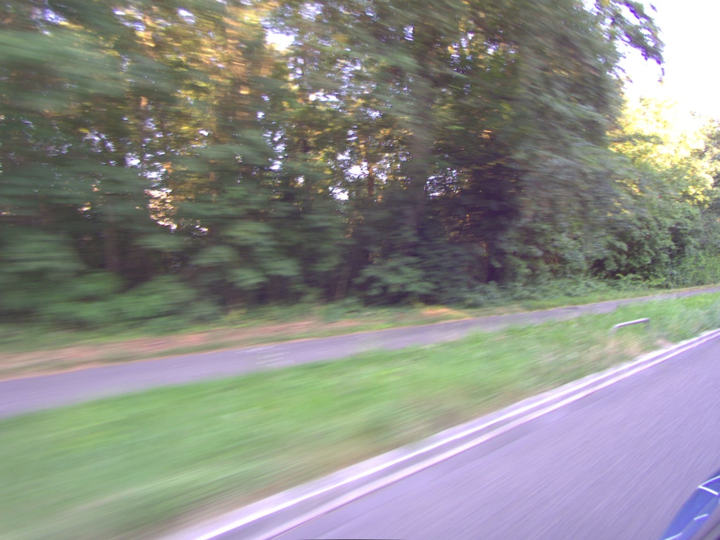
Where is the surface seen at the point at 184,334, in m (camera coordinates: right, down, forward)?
(-3.25, 1.15, 8.24)

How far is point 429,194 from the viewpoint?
55.2 ft

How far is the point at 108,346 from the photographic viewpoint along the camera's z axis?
22.9ft

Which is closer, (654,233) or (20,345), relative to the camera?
(20,345)

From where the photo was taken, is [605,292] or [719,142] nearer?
[605,292]

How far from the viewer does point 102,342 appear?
7459 mm

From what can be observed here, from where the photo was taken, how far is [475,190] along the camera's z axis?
1491 centimetres

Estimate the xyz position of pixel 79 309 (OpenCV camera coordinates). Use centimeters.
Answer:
(-487, 66, 769)

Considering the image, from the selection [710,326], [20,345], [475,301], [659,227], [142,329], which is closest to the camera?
[20,345]

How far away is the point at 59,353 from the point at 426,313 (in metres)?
8.27

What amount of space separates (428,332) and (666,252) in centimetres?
2273

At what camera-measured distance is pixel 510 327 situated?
9165mm

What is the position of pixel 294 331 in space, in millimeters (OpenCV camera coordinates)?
(-1297, 1180, 8910)

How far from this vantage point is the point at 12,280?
280 inches

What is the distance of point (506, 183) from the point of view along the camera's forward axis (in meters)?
13.4

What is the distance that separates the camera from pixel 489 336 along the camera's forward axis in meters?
7.98

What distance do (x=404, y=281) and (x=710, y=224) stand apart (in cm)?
2675

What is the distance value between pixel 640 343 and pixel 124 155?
34.6 ft

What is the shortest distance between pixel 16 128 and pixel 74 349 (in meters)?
3.31

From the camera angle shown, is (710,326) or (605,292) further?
(605,292)

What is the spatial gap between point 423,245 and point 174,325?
276 inches

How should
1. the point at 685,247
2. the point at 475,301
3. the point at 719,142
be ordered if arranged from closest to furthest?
1. the point at 475,301
2. the point at 685,247
3. the point at 719,142

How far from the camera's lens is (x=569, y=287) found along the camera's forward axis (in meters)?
19.0
